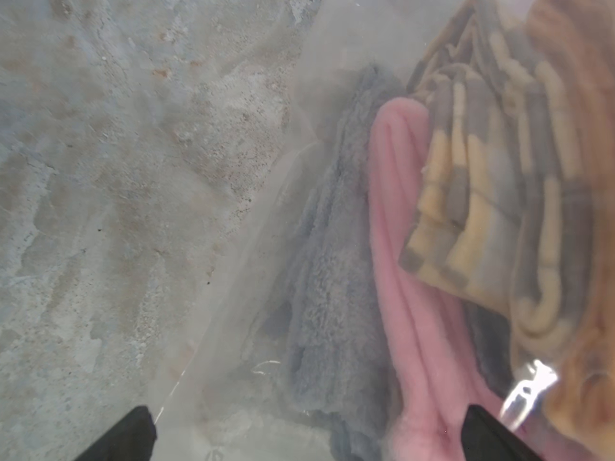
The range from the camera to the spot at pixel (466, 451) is 0.091 m.
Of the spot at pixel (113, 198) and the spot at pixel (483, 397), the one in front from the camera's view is the spot at pixel (483, 397).
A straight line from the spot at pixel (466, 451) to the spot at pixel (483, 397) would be 0.054 m long.
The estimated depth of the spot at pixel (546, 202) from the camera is 0.123 m.
